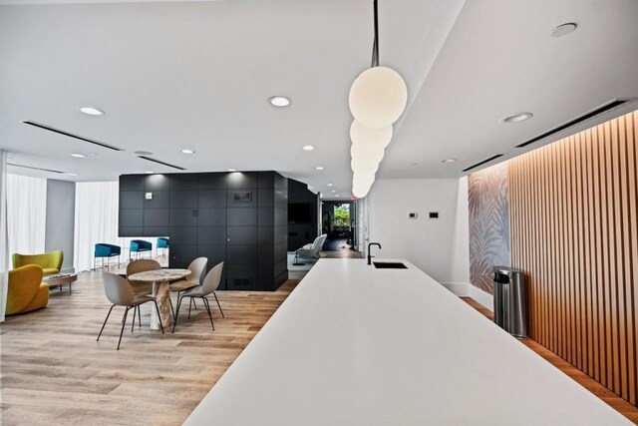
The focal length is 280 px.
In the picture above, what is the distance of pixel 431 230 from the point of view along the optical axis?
18.6 ft

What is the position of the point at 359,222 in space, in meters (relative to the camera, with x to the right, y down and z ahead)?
(1.79, 0.44, 12.35)

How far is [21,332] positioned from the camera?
3686 millimetres

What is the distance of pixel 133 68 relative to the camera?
1.84 metres

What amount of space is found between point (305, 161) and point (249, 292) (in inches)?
118

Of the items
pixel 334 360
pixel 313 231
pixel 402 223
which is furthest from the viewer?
pixel 313 231

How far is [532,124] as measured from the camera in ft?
8.02

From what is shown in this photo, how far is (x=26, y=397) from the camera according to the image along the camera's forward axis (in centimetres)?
233

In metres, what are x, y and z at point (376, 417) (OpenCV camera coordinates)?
(0.16, 0.56, 0.75)

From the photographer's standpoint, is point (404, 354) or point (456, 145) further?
point (456, 145)

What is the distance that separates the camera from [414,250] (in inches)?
225

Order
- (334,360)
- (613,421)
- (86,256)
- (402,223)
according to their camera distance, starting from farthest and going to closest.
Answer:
(86,256)
(402,223)
(334,360)
(613,421)

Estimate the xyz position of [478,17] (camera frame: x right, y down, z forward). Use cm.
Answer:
(65, -79, 112)

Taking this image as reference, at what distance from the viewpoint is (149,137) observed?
3.42 meters

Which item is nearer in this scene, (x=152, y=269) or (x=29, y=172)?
(x=152, y=269)

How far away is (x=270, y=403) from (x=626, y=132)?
10.8ft

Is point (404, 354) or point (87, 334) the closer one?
point (404, 354)

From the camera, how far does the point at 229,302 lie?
505cm

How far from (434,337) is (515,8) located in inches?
55.4

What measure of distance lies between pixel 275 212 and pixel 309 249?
2990 mm

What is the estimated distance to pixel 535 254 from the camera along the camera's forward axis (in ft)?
11.5

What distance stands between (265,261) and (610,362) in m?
5.13

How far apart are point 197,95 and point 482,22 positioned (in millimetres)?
1997
